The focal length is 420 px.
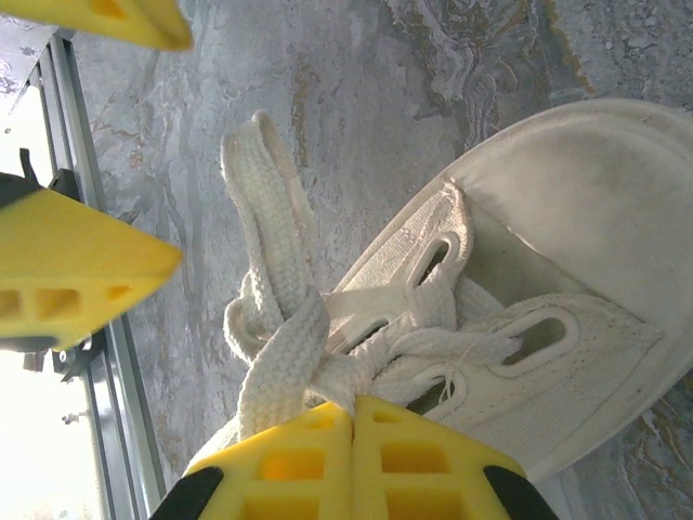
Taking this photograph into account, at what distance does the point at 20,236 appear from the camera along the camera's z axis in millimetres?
116

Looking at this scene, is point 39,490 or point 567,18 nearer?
point 567,18

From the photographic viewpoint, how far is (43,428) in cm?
37.4

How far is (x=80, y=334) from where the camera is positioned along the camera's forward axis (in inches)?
4.57

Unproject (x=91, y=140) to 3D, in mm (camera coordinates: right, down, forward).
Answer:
(-245, -115, 400)

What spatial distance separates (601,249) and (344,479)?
0.081 meters

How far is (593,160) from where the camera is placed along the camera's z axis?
0.344ft

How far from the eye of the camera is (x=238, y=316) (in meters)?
0.104

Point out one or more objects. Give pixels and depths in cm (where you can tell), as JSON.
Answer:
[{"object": "lace", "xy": [284, 348]}, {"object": "shoe", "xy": [574, 218], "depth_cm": 10.6}]

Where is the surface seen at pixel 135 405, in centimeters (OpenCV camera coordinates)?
(-15.1, 10.3, 29.8)

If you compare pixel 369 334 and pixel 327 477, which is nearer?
pixel 327 477

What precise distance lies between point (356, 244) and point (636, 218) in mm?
126

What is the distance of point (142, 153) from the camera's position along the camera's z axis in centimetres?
33.9

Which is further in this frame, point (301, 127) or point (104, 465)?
point (104, 465)

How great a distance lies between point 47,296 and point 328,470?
90 millimetres

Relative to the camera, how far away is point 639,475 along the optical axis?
5.20 inches

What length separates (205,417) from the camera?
25.3 centimetres

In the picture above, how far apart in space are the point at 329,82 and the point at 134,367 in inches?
9.39
